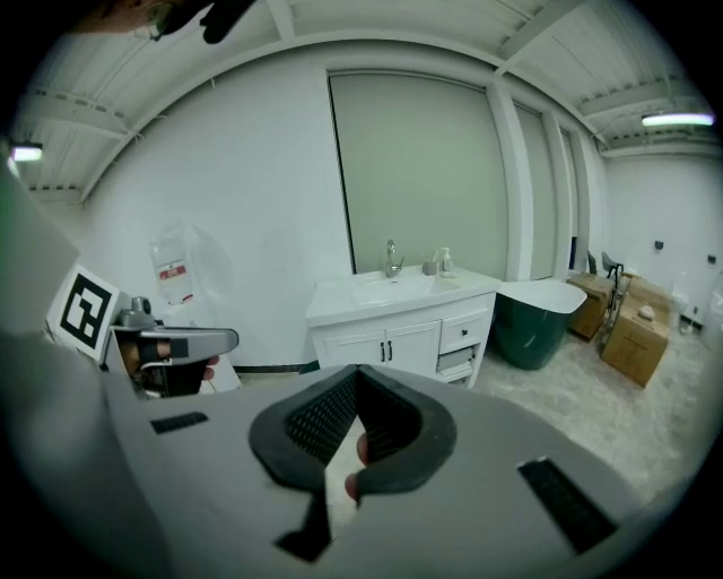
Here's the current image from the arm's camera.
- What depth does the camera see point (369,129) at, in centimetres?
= 106.0
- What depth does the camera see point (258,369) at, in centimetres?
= 134.7
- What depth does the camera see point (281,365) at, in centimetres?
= 134.3
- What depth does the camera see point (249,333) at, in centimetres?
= 124.1
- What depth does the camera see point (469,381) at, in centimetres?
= 99.1
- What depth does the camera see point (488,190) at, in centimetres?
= 126.4
